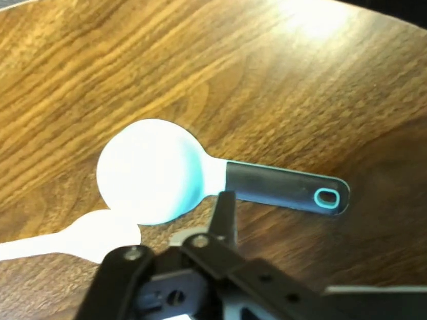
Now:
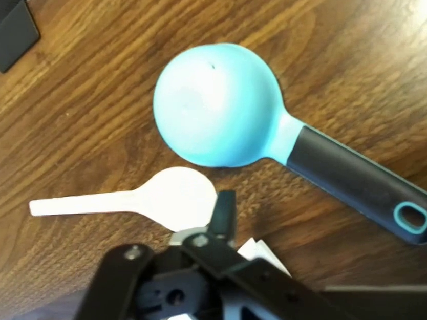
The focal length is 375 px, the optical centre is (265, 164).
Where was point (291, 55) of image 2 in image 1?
[191, 116]
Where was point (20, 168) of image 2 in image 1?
out of view
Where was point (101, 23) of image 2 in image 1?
[2, 84]
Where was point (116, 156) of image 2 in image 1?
[34, 204]
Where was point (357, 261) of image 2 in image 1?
hidden
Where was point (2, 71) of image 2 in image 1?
out of view
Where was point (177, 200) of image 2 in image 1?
[103, 238]
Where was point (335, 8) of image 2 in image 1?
[222, 82]
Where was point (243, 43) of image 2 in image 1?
[150, 107]
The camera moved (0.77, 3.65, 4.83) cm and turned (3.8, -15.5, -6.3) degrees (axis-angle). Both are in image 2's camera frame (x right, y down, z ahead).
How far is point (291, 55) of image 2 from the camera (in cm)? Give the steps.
In image 1: (191, 116)
Lens distortion: small
With the camera's turn undone = (191, 116) rotated by (-3.8, 15.5, 6.3) degrees = (298, 140)
Disparity in y = 140 - 55 = 85 px
Pixels from centre = 140 - 164 = -24 px
Depth = (focal length × move down - pixels from centre × move ahead) / disparity = (375 × 3.65 - (-24) × 4.83) / 85 = (1368.75 - (-115.92)) / 85 = 1484.67 / 85 = 17.5 cm
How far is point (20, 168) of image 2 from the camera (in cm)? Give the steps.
In image 1: out of view, so can't triangulate
Estimated depth ≈ 27.8 cm
